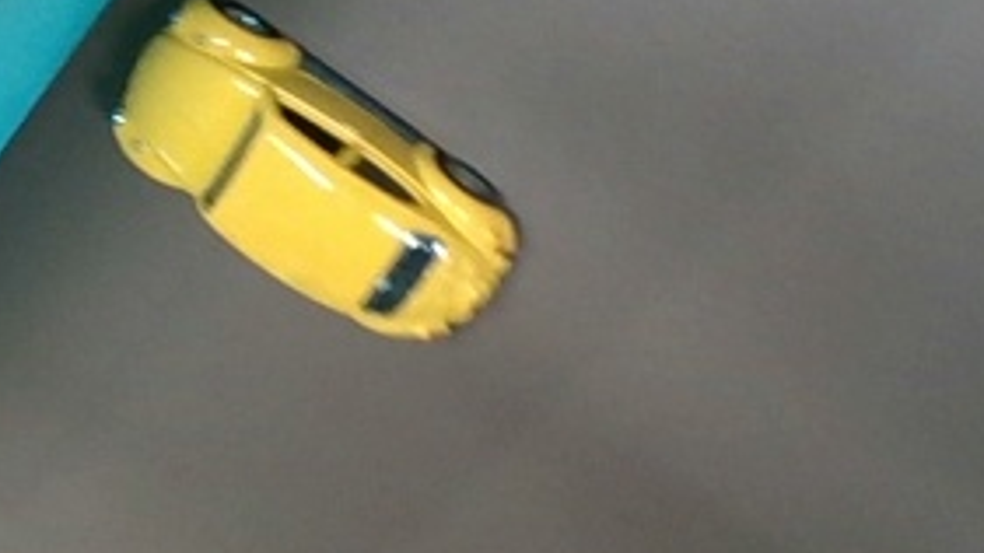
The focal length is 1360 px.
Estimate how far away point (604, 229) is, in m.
0.355
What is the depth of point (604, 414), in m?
0.372
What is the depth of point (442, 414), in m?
0.378
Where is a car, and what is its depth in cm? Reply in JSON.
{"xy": [313, 173], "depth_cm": 32.8}
